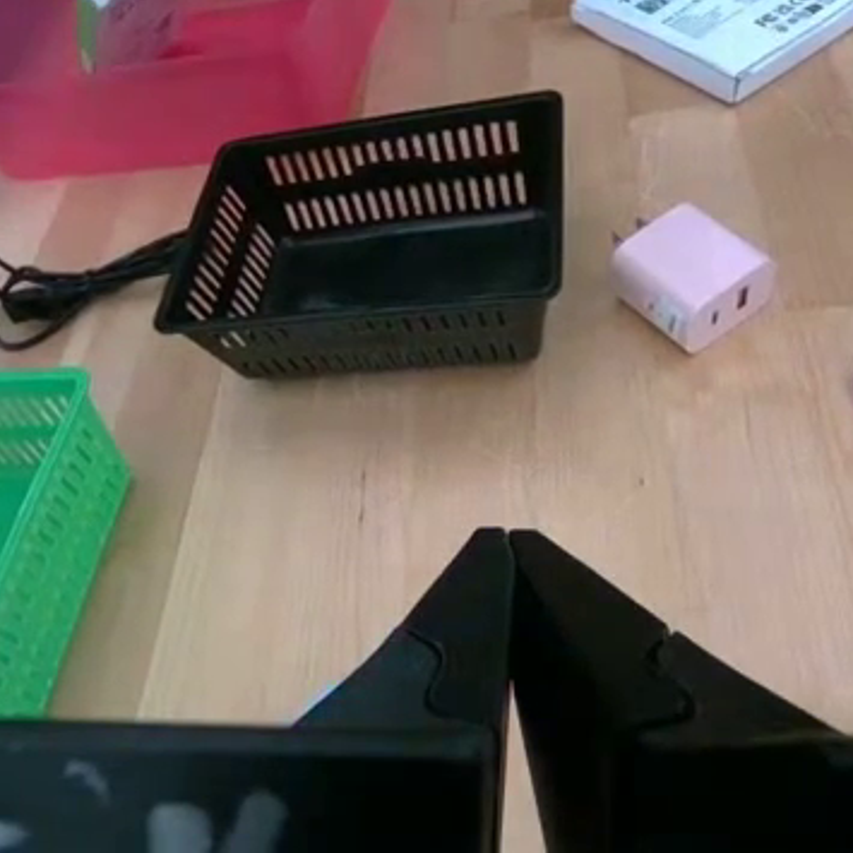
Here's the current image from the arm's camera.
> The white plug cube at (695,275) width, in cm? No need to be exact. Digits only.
5
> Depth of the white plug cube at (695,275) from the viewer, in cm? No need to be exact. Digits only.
28
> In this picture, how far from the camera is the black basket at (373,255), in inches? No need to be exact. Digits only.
14
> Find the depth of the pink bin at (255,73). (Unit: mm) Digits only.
382
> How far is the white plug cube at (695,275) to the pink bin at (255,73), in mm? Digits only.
239
